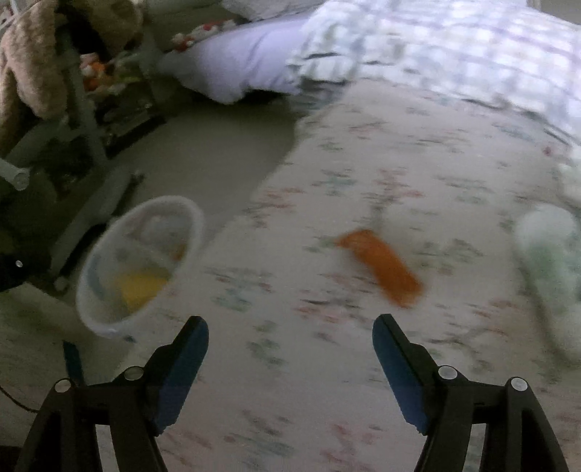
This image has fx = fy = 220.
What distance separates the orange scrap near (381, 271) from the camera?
156 millimetres.
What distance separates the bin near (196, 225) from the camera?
243 millimetres.
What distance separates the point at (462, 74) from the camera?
228 millimetres.
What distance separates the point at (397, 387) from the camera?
76 millimetres.
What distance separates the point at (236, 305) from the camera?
173 millimetres.
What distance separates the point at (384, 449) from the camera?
101 millimetres.
